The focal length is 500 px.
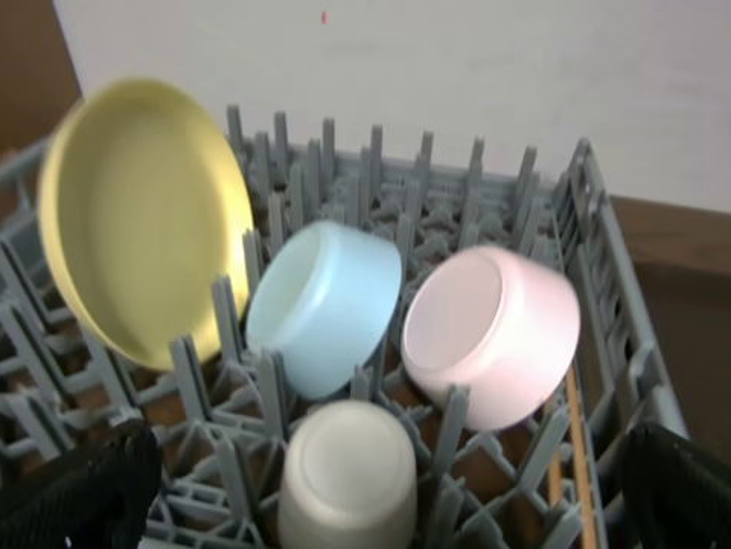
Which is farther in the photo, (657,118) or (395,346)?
(657,118)

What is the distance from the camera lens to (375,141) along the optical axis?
52.7 cm

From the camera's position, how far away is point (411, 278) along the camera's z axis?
1.509ft

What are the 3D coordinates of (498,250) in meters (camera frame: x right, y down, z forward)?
(0.082, -0.014, 0.301)

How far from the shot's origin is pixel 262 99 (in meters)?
0.632

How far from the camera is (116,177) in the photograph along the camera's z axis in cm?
30.6

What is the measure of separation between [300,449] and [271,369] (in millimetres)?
66

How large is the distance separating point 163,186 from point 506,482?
0.299 metres

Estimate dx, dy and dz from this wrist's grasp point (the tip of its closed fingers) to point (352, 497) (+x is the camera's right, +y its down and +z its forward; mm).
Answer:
(-8, 58, 108)

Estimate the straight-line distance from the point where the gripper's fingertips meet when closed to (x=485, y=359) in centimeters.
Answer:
18.0

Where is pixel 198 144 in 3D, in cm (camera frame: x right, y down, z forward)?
(-12.2, -9.6, 36.7)

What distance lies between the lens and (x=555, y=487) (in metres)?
0.293

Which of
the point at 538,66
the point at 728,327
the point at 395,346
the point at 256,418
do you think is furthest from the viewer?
the point at 538,66

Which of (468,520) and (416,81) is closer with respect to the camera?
(468,520)

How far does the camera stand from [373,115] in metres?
0.612

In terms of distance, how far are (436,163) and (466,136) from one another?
52 millimetres

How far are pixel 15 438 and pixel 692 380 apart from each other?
0.488 metres

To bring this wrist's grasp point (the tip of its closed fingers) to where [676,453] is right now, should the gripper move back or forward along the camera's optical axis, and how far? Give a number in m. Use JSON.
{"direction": "back", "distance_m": 0.021}

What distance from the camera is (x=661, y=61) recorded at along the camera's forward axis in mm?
509

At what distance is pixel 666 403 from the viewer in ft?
0.811

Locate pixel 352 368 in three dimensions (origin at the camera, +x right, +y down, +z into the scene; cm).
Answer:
(-0.7, 5.4, 28.6)

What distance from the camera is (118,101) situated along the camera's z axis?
29.2 cm

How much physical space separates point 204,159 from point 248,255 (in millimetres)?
81

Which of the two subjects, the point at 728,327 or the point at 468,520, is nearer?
the point at 468,520

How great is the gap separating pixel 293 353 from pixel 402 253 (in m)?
0.204

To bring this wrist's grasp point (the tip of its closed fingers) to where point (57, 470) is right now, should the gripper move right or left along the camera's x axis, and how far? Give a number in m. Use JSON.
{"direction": "left", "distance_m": 0.049}

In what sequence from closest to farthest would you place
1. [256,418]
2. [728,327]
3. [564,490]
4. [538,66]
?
[564,490] → [256,418] → [728,327] → [538,66]
